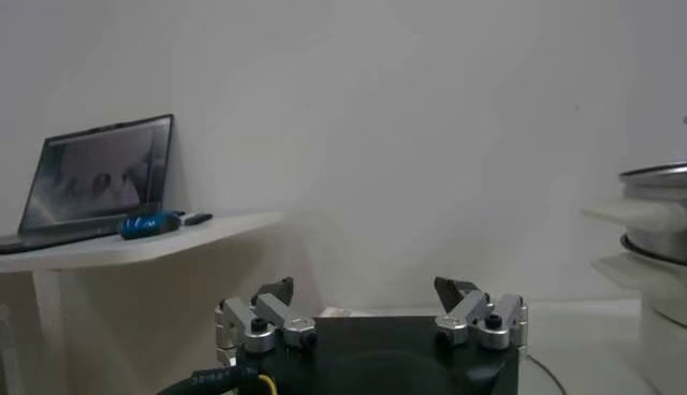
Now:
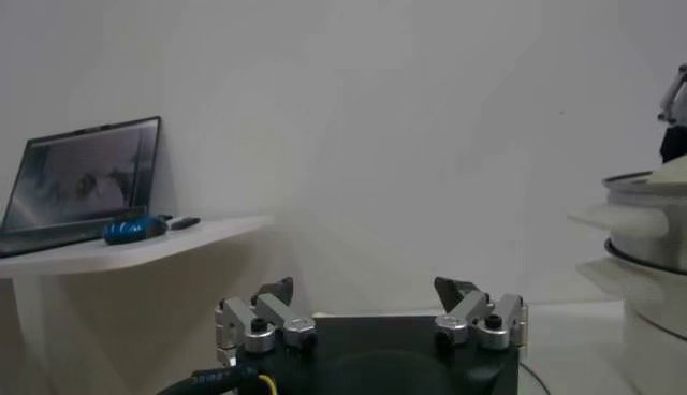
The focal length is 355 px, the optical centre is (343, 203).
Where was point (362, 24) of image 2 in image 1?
[372, 19]
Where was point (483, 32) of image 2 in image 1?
[495, 25]
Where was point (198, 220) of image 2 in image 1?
[210, 216]
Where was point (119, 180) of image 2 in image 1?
[133, 178]
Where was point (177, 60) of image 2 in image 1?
[189, 58]
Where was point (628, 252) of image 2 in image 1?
[645, 247]
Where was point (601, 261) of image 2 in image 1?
[617, 257]
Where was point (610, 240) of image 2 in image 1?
[626, 236]
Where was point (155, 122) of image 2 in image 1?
[167, 120]
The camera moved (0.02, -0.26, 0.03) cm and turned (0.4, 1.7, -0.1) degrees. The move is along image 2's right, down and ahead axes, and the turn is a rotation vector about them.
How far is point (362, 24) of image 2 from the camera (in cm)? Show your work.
In image 1: (372, 19)
Lens distortion: small
Without the rotation = (372, 19) rotated by (-0.4, -1.7, 0.1) degrees = (362, 23)
Shift in y = 23 - 24 = -1 px, too small to triangulate
Depth by eye ≈ 64.1 cm
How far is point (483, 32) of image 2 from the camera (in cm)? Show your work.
In image 1: (495, 25)
Lens distortion: small
Without the rotation = (495, 25) rotated by (-0.4, -1.7, 0.1) degrees = (482, 30)
Shift in y = 30 - 32 = -2 px, too small to triangulate
Depth by eye ≈ 60.5 cm
